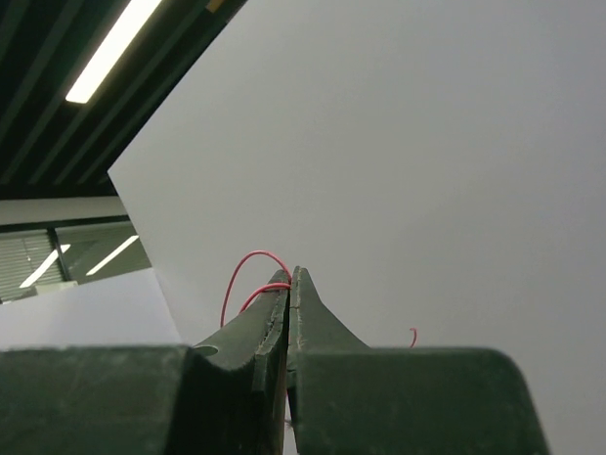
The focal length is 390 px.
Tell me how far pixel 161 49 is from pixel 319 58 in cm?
137.5

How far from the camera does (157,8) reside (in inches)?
57.45

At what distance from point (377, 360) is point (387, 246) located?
0.51m

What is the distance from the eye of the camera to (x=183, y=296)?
85.4 centimetres

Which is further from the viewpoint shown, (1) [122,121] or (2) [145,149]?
(1) [122,121]

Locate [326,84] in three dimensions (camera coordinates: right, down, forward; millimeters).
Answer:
(33, -194, 525)

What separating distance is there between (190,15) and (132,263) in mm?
1798

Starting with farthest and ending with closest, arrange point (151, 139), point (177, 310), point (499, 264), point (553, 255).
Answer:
point (177, 310)
point (151, 139)
point (499, 264)
point (553, 255)

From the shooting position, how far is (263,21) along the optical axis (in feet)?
1.84

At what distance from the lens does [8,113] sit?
1587 mm

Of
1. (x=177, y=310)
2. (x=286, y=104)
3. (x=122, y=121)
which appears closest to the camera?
(x=286, y=104)

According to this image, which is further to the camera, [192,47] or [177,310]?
[192,47]

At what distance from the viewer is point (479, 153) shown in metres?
0.44

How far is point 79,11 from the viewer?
132.0 centimetres

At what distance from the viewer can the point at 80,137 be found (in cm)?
200.4

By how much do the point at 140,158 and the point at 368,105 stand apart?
54.5 centimetres

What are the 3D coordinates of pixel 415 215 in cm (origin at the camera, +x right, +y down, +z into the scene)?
(14.6, -1.5, 49.8)

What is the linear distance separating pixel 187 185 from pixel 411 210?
0.45m

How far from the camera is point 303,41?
1.741ft

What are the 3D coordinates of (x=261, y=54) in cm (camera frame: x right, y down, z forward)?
(-6.2, -25.9, 57.6)

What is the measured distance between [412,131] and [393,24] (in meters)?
0.13

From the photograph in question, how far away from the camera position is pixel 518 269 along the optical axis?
445mm

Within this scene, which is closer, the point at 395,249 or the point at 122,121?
the point at 395,249
